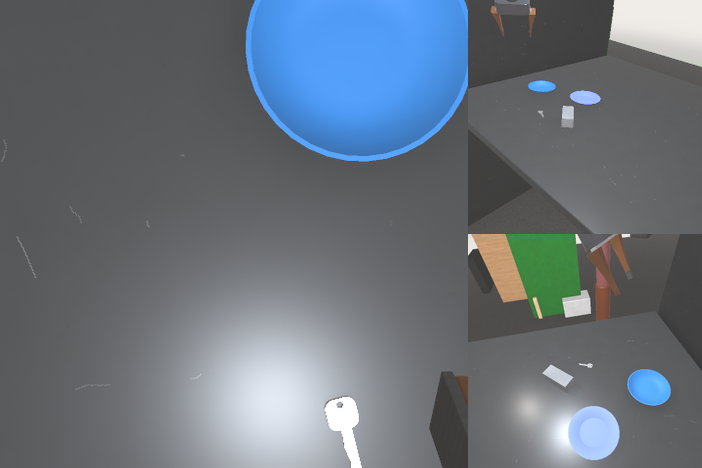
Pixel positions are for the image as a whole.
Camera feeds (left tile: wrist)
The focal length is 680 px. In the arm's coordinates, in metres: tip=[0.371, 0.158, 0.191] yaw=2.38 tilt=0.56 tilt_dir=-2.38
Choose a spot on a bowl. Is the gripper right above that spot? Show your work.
Bowl: at (360, 71)
Going straight down, the gripper lands at: (195, 287)
Offset right in the picture ≈ 0.098 m
Offset up in the picture ≈ 0.128 m
Picture right, in the arm's axes = (cos(yaw), sin(yaw)) = (cos(2.38), sin(2.38)) = (-0.724, 0.690)
Picture up, in the arm's axes = (-sin(yaw), cos(yaw)) = (-0.690, -0.724)
Move = offset right × picture right + offset up × picture up = 0.098 × (-0.724, 0.690) + 0.128 × (-0.690, -0.724) = (-0.159, -0.025) m
New position = tip + move = (0.371, 0.158) + (-0.159, -0.025) = (0.212, 0.133) m
Distance to move = √((-0.159)² + (-0.025)²) = 0.161 m
Lined up (within 0.02 m)? 0.161 ≥ 0.02, so no
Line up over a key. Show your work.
Key: at (344, 424)
Going straight down, the gripper lands at: (195, 287)
Offset right in the picture ≈ 0.089 m
Offset up in the picture ≈ -0.081 m
Picture right, in the arm's axes = (cos(yaw), sin(yaw)) = (cos(2.38), sin(2.38)) = (-0.724, 0.690)
Picture up, in the arm's axes = (-sin(yaw), cos(yaw)) = (-0.690, -0.724)
Move = offset right × picture right + offset up × picture up = 0.089 × (-0.724, 0.690) + (-0.081) × (-0.690, -0.724) = (-0.009, 0.120) m
New position = tip + move = (0.371, 0.158) + (-0.009, 0.120) = (0.362, 0.278) m
Distance to move = √((-0.009)² + 0.120²) = 0.120 m
Already lined up (within 0.02 m)? 0.120 ≥ 0.02, so no
